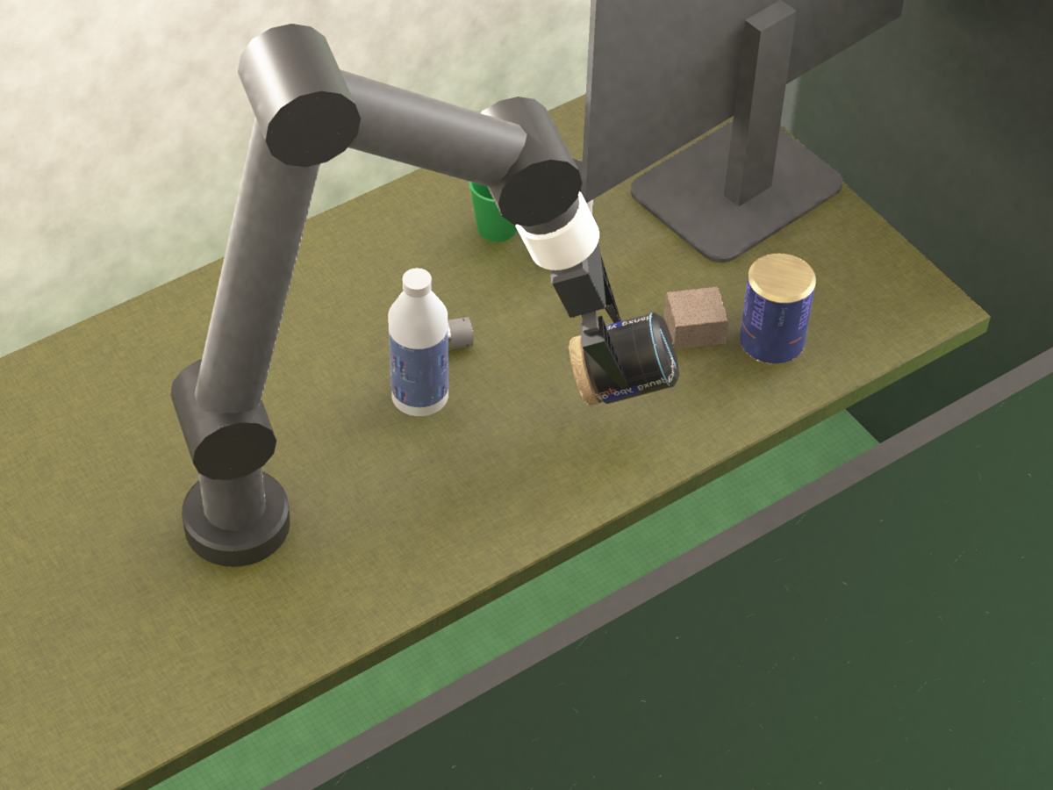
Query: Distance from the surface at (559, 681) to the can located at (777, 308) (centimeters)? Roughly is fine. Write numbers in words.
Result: eighty-six centimetres
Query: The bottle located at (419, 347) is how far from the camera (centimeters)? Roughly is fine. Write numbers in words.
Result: two hundred thirty-five centimetres
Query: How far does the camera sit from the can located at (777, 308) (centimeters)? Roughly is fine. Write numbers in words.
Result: two hundred forty-two centimetres
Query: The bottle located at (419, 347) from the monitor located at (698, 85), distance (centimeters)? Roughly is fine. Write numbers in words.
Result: forty-four centimetres
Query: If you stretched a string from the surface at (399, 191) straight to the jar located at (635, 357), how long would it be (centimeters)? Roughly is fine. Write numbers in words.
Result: forty-nine centimetres
